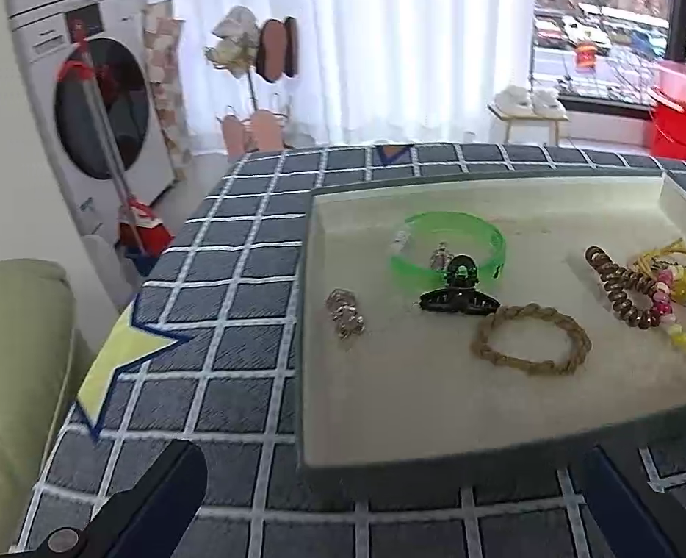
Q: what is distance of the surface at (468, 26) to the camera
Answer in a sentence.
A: The surface at (468, 26) has a depth from the camera of 149.9 cm.
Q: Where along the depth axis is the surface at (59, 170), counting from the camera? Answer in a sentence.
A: The distance between the lens and the surface at (59, 170) is 114.9 cm.
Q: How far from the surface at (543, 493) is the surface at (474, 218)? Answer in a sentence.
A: The surface at (543, 493) lies at a distance from the surface at (474, 218) of about 18.3 cm.
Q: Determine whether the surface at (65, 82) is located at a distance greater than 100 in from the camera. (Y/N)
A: N
